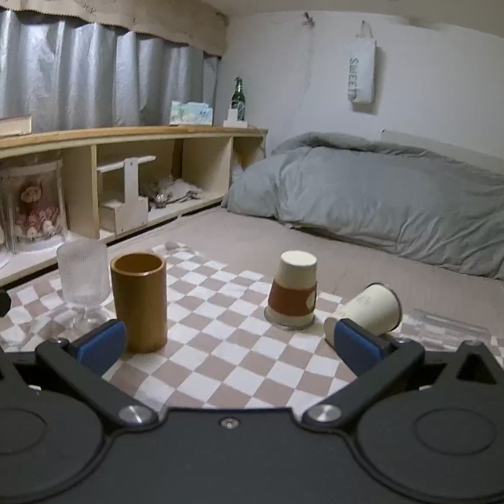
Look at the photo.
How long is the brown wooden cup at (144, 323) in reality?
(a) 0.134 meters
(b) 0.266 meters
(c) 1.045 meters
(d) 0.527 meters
a

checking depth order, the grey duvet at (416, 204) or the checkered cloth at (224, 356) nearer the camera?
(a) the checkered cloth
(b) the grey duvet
a

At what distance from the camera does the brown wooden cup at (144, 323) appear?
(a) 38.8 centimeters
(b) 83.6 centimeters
a

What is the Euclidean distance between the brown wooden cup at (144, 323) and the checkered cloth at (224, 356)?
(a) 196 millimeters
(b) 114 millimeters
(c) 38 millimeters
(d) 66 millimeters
b

